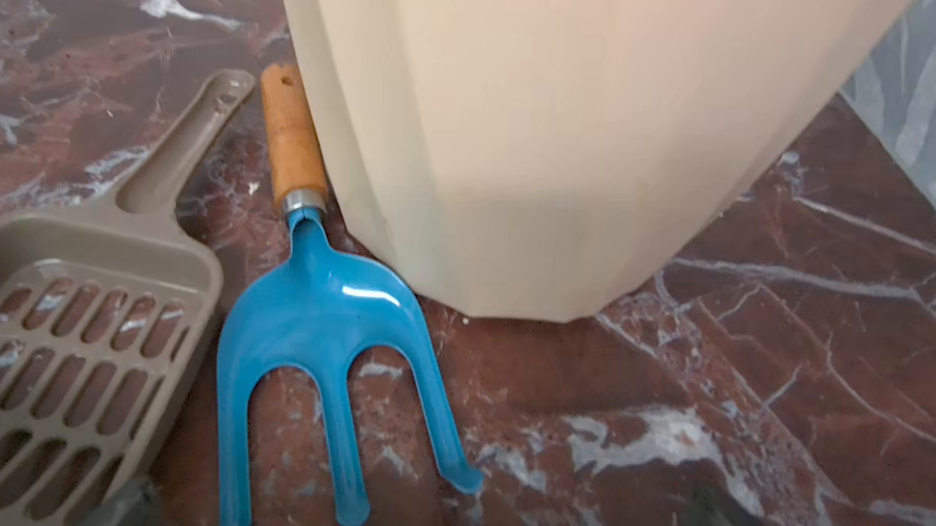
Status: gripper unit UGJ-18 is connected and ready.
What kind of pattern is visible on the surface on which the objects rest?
Marble-like veining
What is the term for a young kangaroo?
A joey
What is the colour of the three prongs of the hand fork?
Blue
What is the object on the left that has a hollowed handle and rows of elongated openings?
It is a slotted scoop.
I want to know how far the blue hand fork at (325, 323) is from the camera.
approx. 0.183 m
From the tips of the fingers, how far forward along the approach axis is the brown scoop at (12, 381)?
approx. 0.061 m
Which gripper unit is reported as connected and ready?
UGJ-18
